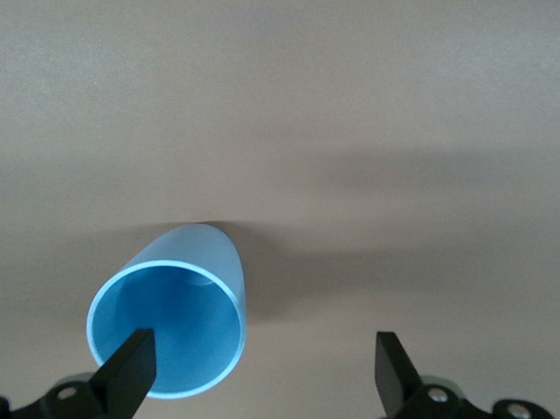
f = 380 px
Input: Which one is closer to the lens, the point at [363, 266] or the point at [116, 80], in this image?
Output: the point at [116, 80]
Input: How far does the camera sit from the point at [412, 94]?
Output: 0.263 m
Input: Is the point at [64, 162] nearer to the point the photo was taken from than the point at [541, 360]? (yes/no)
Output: yes
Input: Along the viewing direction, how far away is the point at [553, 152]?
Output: 0.276 m
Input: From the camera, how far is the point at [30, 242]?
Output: 0.284 m
